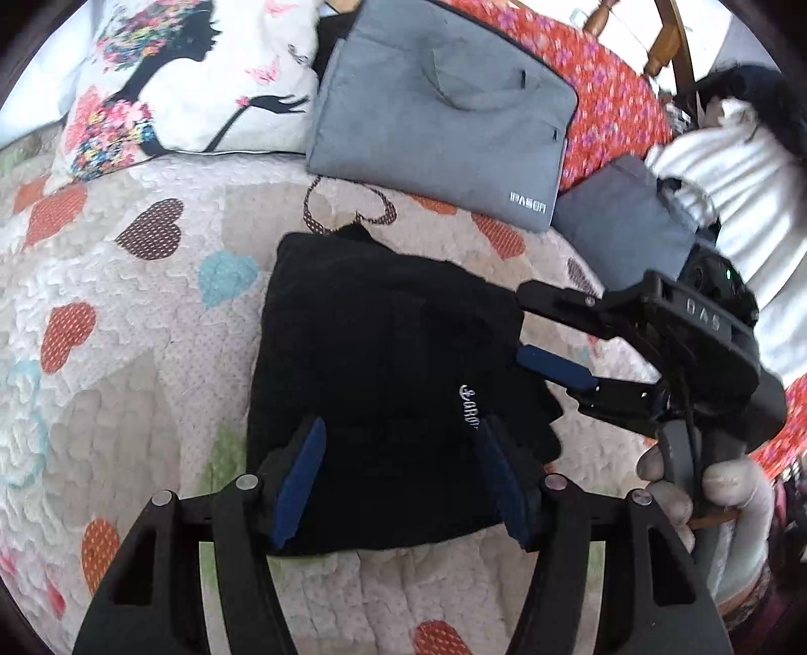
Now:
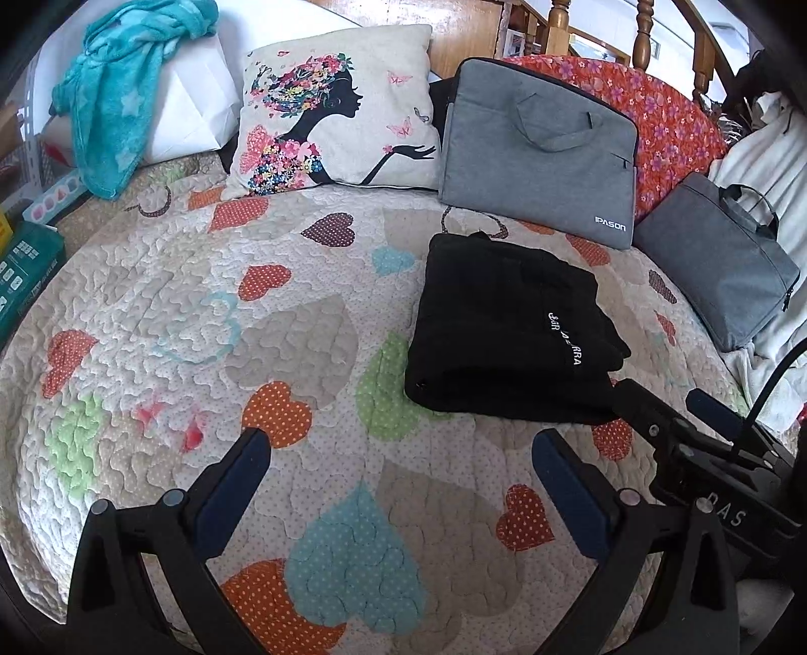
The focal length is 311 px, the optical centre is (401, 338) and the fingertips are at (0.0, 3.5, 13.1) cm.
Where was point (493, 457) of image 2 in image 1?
[390, 601]
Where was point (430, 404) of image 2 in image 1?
[291, 545]
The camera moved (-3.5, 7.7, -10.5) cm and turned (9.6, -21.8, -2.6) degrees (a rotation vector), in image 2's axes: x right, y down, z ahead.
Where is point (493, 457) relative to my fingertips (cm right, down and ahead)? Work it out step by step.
In image 1: (390, 601)
Lens distortion: too large to triangulate
Depth by eye ≈ 19.7 cm
Right of the camera ≈ 6.4 cm
Down from the camera ≈ 8.2 cm
From the fingertips = (right, down, depth) − fingertips = (6.4, 8.2, 19.7) − (0.0, 3.5, 13.1) = (6.4, 4.7, 6.6) cm
Between the fingers? no
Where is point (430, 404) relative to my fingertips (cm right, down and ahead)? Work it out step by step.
In image 1: (291, 545)
Lens distortion: too large to triangulate
Depth by eye ≈ 22.1 cm
Right of the camera = (x − centre x) × depth ÷ focal length = (430 − 401) × 22.1 ÷ 311 = 2.1 cm
Down from the camera = (y − centre y) × depth ÷ focal length = (404 − 338) × 22.1 ÷ 311 = 4.7 cm
From the fingertips = (right, down, depth) − fingertips = (2.1, 4.7, 22.1) − (0.0, 3.5, 13.1) = (2.1, 1.2, 9.0) cm
Between the fingers? no
